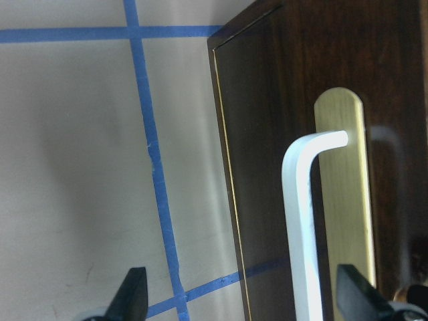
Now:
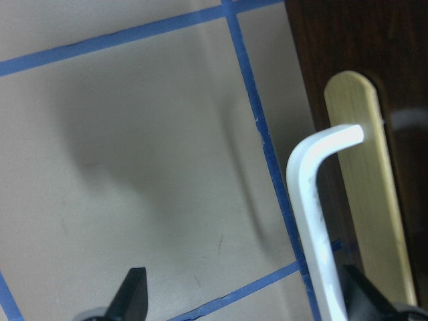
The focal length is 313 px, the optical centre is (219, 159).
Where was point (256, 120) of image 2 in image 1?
[149, 145]
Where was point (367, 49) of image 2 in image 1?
moved
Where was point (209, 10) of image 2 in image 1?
[113, 28]
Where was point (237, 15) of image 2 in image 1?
[142, 39]
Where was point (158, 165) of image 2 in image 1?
[28, 176]
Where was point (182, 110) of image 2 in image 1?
[67, 121]
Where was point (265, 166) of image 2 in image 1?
[152, 194]
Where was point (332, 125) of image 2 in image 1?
moved
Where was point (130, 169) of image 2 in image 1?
out of view
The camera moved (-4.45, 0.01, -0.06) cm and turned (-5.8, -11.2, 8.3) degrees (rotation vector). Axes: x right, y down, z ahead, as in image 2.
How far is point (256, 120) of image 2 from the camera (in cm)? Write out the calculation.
In image 1: (149, 145)
Lens distortion: small
Corrected for the turn = (149, 145) rotated by (5.8, 11.2, -8.3) degrees = (207, 119)
Shift in x = 207 - 256 = -49 px
Pixels from centre = 207 - 219 = -12 px
Depth = (focal length × move right - pixels from centre × move ahead) / shift = (313 × (-4.45) - (-12) × (-0.06)) / (-49) = (-1392.85 - 0.72) / (-49) = -1393.57 / (-49) = 28.4 cm
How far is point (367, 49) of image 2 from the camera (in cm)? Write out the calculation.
In image 1: it moved, so can't triangulate
Depth by eye ≈ 15.2 cm
